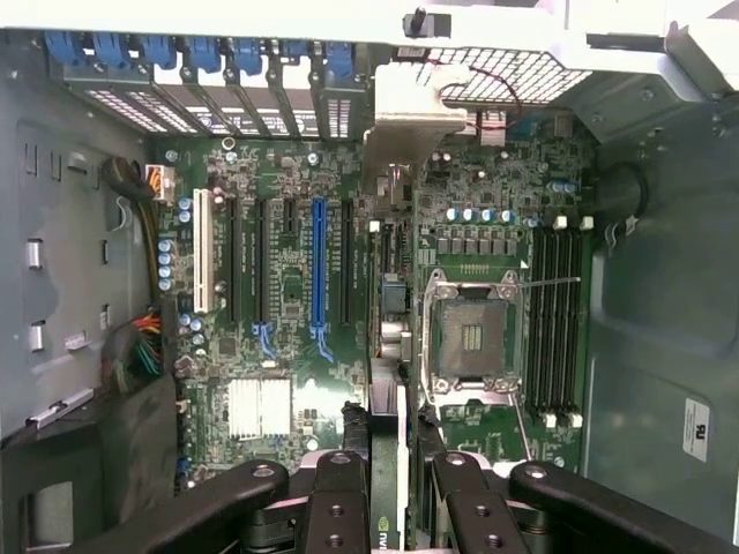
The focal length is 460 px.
the cpu socket at (470,336) observed depth ... 34.2 cm
the surface at (667,136) range from camera ... 25.1 cm
the surface at (649,208) rearward offset from the surface at (71,104) ... 5.1 cm
the gpu at (388,404) or the surface at (531,74) farther away ... The surface at (531,74)
camera-to-surface at (54,406) distance ... 21.9 cm
